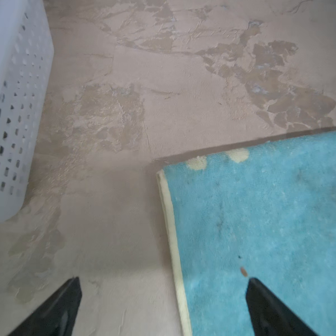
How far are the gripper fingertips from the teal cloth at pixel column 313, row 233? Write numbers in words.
one hundred sixty-one millimetres

